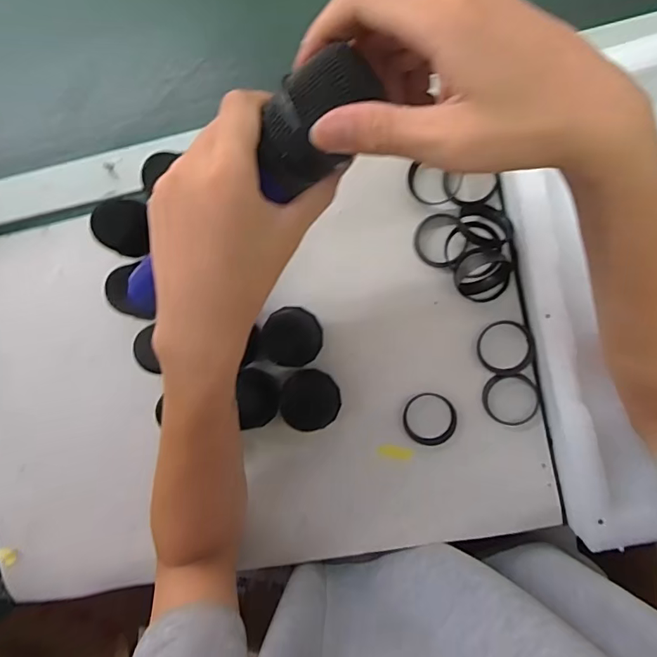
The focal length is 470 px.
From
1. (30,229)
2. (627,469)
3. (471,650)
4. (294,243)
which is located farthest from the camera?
(30,229)

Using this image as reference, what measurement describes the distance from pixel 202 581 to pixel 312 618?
9.3 centimetres

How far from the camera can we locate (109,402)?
18.91 inches

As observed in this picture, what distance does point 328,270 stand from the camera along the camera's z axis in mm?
400

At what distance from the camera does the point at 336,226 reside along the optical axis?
0.40 meters

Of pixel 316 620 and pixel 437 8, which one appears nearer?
pixel 437 8

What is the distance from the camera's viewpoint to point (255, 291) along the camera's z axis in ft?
0.80

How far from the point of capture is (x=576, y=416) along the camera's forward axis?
0.35 meters

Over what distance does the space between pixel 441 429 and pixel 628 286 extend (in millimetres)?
194

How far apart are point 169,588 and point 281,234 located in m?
0.28

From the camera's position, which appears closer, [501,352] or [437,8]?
[437,8]

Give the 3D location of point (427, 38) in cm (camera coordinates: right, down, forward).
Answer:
(3.9, -11.4, 18.5)

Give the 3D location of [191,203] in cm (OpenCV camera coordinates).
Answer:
(-6.4, -5.8, 22.1)

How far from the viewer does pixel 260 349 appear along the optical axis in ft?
1.24

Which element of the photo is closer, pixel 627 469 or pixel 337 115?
pixel 337 115

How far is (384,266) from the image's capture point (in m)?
0.40

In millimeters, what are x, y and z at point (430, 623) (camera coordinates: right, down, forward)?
(77, 221, 354)

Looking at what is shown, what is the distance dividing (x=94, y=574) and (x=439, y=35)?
21.49 inches

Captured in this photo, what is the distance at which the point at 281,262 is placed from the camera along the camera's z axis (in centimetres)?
25.4

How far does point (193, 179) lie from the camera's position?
21.7 centimetres

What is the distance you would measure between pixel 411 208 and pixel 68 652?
92.0 centimetres

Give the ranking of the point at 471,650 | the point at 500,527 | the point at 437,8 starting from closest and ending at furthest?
the point at 437,8
the point at 471,650
the point at 500,527

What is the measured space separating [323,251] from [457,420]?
0.596 ft
